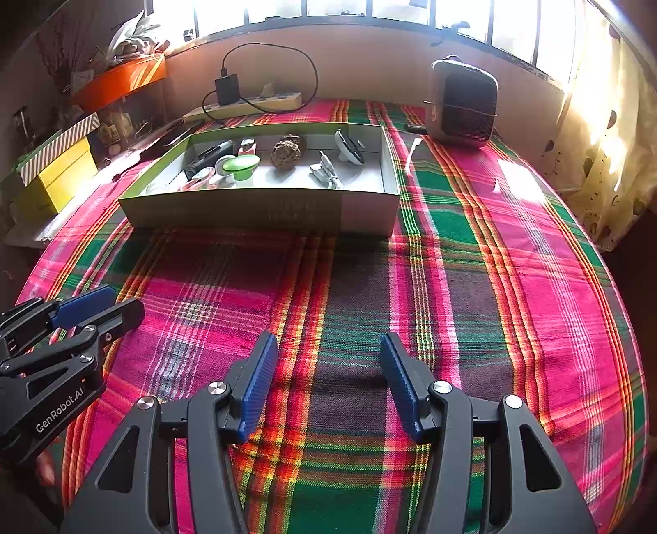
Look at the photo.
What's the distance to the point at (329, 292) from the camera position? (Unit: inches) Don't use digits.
six inches
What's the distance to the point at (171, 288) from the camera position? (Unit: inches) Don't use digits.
six inches
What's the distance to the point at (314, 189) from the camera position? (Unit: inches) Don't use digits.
six inches
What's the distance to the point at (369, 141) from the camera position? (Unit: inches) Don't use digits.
ten inches
